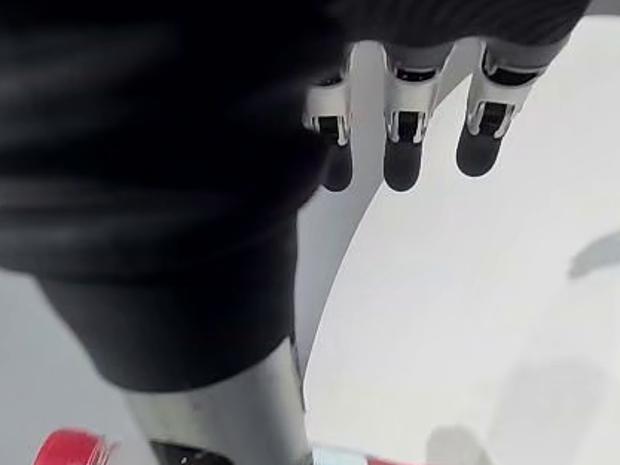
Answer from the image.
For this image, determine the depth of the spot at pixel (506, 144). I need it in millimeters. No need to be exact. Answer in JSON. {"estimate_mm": 348}
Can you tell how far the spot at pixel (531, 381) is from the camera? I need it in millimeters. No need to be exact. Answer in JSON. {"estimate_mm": 225}
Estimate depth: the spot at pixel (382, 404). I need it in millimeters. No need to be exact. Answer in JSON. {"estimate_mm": 371}
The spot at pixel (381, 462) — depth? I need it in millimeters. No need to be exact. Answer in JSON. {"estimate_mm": 217}
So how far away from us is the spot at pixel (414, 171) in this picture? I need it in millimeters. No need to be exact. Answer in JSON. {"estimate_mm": 178}
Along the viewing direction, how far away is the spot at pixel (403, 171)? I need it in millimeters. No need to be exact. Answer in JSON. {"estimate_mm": 177}
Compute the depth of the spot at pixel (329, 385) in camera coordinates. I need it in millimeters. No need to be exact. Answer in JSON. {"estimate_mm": 498}
